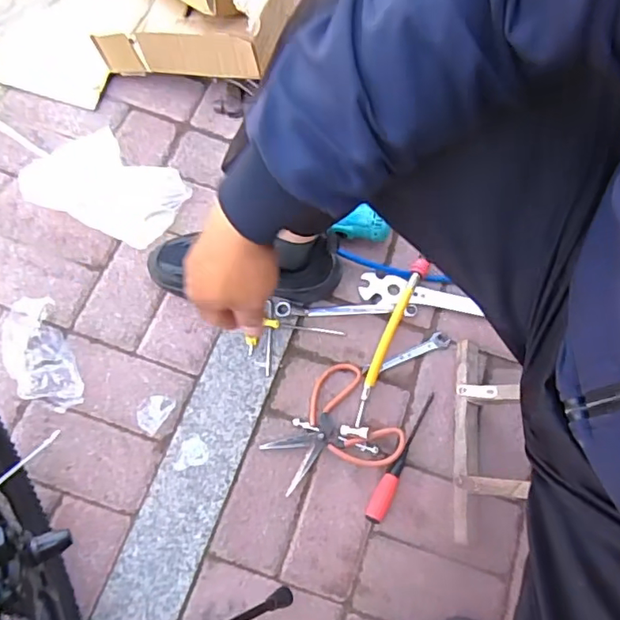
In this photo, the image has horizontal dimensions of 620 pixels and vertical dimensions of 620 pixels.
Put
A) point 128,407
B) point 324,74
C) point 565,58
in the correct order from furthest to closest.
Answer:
point 128,407 → point 324,74 → point 565,58

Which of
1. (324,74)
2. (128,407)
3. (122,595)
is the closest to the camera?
(324,74)

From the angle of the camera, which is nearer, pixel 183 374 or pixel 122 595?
pixel 122 595

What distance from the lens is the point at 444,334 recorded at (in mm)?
855

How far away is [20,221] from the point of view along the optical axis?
846 mm

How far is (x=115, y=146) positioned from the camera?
33.54 inches

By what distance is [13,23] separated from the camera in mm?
952

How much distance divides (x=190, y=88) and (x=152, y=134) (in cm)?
10.4

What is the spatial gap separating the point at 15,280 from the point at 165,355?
24.1cm

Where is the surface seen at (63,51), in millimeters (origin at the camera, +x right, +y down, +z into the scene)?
(-407, -430, 947)

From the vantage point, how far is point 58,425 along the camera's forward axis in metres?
0.76

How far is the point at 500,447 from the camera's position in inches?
31.28

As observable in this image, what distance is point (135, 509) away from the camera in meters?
0.73

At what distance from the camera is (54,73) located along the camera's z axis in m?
0.94

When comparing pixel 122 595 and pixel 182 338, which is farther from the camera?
pixel 182 338

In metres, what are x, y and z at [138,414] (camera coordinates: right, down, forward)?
(-0.232, 0.144, 0.772)

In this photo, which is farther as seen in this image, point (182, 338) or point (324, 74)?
point (182, 338)

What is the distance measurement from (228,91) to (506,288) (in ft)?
2.17

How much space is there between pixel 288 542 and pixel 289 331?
0.961ft

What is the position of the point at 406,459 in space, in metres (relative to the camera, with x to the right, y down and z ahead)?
(0.140, 0.215, 0.779)

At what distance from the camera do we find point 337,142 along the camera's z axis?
14.07 inches

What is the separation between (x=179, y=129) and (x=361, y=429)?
0.58 m

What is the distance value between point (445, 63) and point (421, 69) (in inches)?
0.54
